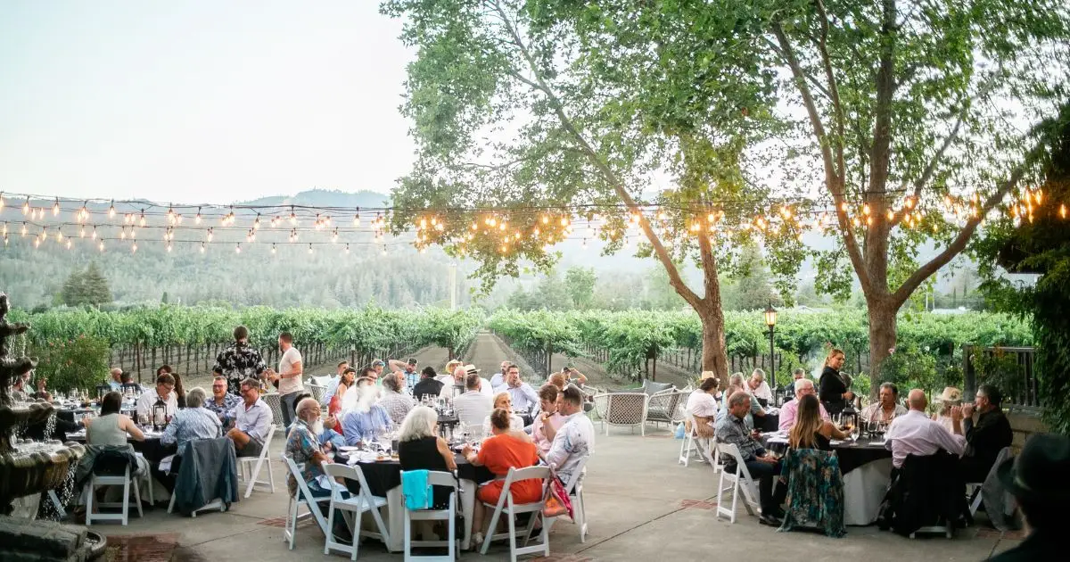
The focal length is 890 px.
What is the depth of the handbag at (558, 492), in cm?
639.8
